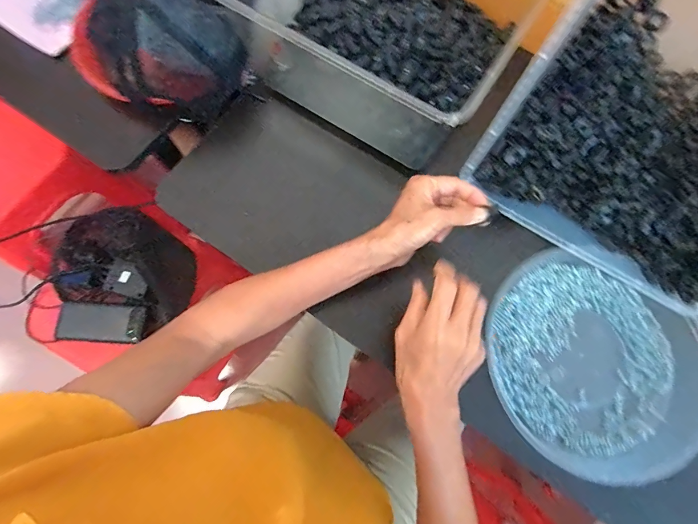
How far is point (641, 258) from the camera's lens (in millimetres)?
397

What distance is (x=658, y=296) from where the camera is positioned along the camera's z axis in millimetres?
385

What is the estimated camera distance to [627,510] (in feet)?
1.697

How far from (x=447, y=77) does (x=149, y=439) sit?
453 mm

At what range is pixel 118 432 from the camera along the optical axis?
23.5 cm

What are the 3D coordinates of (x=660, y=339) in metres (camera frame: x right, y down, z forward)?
(0.361, 0.090, 0.413)

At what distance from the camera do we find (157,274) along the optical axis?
25.97 inches

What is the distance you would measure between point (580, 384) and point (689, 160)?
0.267 meters

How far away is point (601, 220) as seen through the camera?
40.9cm

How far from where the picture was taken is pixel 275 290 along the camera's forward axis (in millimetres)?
358

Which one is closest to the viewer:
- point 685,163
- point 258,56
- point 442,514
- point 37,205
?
point 442,514

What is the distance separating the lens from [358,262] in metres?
0.355

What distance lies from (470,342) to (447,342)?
0.081 feet

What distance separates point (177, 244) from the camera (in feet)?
2.155

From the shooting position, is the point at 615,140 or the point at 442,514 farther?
the point at 615,140

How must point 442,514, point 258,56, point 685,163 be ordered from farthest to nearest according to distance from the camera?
1. point 258,56
2. point 685,163
3. point 442,514

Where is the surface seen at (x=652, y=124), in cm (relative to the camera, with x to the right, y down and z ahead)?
(33.3, -15.0, 39.1)

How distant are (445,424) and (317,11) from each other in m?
0.508

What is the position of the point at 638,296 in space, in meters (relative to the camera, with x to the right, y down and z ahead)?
(0.342, 0.041, 0.421)

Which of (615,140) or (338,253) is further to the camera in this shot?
(615,140)

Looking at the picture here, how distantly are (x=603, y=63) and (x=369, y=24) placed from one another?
25.5 centimetres

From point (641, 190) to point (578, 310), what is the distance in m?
0.150
